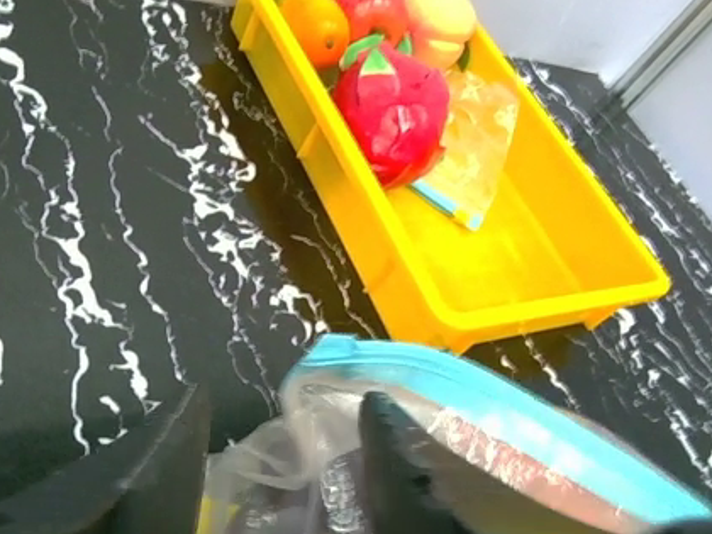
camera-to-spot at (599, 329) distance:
56.2 centimeters
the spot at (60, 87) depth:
44.9 centimeters
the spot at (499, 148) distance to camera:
61.5 centimeters
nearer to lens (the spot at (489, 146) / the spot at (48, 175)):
the spot at (48, 175)
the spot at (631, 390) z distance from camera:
53.3 centimeters
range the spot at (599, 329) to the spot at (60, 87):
45.5 centimeters
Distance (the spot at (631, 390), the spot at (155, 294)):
37.6 centimeters
